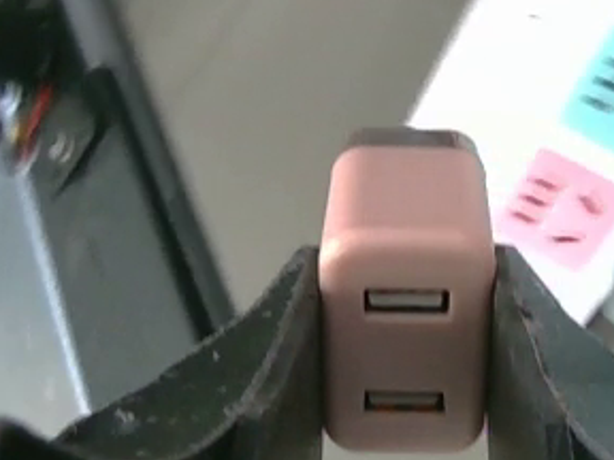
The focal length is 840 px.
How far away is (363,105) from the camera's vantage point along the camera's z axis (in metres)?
0.37

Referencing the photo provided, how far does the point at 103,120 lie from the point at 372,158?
421mm

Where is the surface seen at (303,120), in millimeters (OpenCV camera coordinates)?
(-1, -52, 398)

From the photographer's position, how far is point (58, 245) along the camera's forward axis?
590mm

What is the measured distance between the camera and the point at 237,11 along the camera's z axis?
439 mm

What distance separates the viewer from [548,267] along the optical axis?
25.3 cm

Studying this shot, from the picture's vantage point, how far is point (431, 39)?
13.17 inches

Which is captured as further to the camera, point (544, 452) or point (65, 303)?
point (65, 303)

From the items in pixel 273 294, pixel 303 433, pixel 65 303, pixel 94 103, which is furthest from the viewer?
pixel 65 303

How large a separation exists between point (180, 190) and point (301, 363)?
39.5 cm

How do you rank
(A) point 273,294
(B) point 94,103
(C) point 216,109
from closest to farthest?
(A) point 273,294 → (C) point 216,109 → (B) point 94,103

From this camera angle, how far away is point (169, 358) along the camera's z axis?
484mm

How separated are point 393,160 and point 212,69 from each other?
33.5 cm

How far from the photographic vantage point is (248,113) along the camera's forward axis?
43.2 cm

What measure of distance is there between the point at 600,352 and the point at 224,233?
363 mm

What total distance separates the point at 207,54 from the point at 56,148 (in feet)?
0.54

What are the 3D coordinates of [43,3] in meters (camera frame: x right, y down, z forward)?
(-0.180, -0.158, 0.595)

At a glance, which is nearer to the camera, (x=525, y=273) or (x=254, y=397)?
(x=254, y=397)

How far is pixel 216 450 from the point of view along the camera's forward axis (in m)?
0.07

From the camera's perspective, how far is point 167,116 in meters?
0.49

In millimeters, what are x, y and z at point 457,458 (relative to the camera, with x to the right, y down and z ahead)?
(59, 89, 328)

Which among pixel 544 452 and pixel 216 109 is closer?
pixel 544 452
